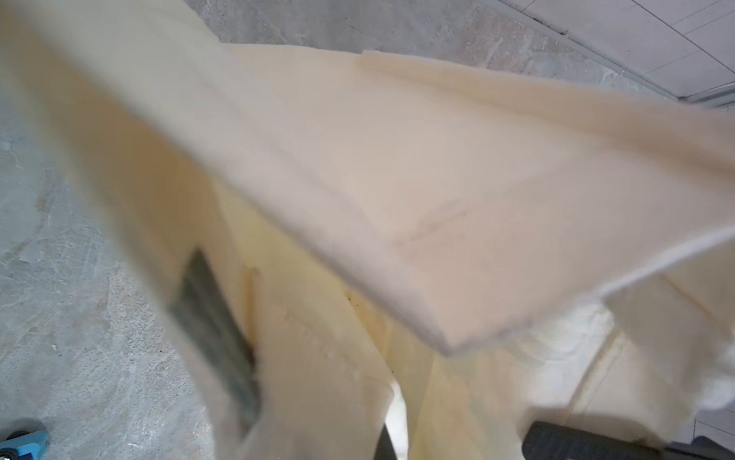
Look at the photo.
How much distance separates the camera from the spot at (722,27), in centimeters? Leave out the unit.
45.4
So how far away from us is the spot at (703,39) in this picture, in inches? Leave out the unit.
18.8
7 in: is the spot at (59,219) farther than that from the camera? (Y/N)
Y
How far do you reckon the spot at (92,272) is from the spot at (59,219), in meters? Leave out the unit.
0.050
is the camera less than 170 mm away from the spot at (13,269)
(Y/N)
N
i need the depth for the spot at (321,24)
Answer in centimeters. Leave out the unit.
37.1
